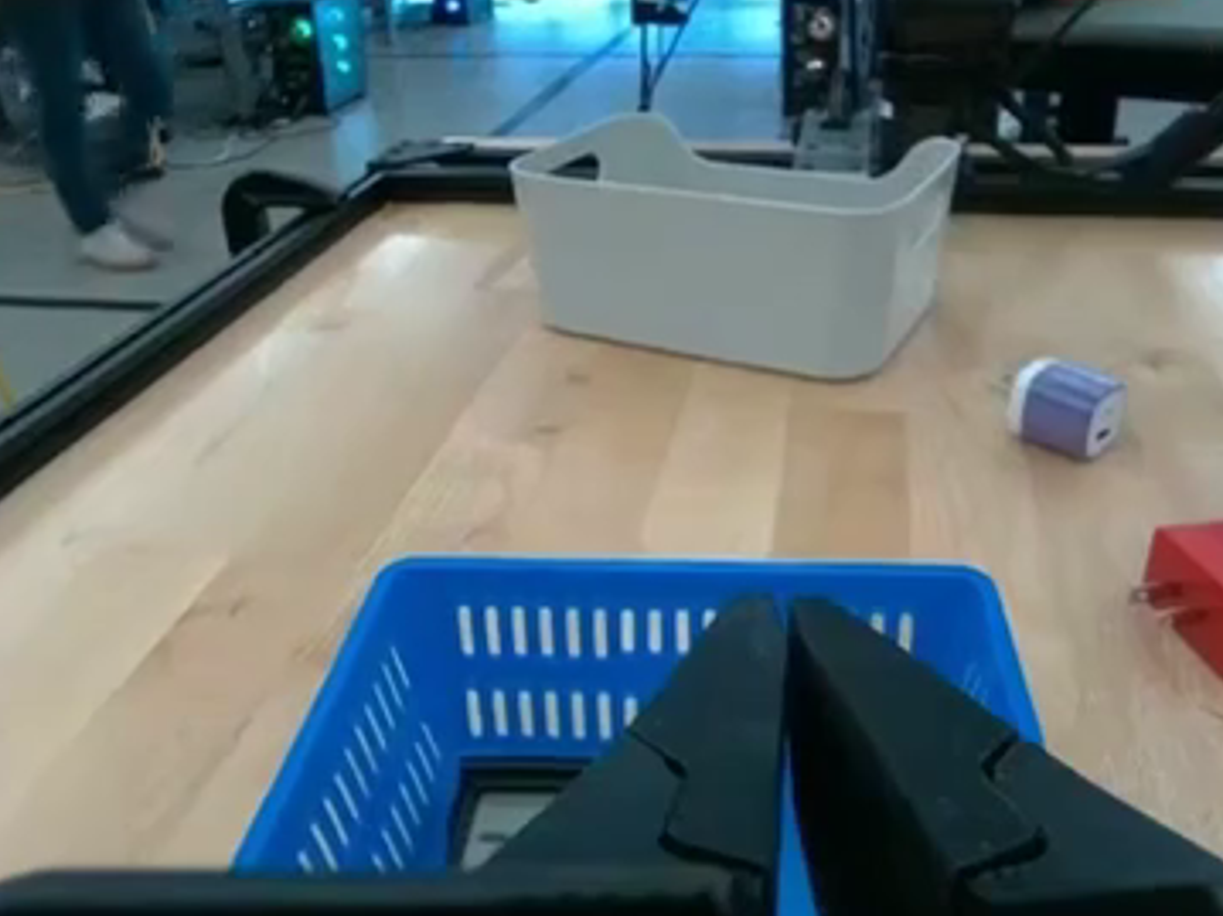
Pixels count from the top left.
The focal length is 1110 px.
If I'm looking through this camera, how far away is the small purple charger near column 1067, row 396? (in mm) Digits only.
427

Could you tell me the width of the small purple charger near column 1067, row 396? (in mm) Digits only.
42

